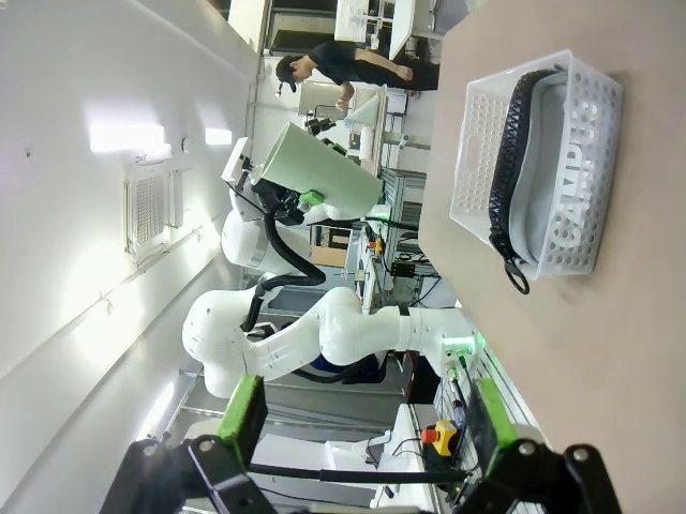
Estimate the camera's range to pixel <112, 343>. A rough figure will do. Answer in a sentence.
The distance from the camera to pixel <112, 343> is 135 inches.
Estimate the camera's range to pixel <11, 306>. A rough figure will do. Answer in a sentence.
The distance from the camera to pixel <11, 306> is 84 inches.
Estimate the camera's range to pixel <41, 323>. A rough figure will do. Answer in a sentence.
The distance from the camera to pixel <41, 323> is 97 inches.
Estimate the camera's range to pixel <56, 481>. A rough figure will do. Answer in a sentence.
The distance from the camera to pixel <56, 481> is 95 inches.
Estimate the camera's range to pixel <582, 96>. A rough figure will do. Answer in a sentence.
The distance from the camera to pixel <582, 96> is 11 inches.
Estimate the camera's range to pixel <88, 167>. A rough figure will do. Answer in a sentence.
The distance from the camera to pixel <88, 167> is 113 inches.
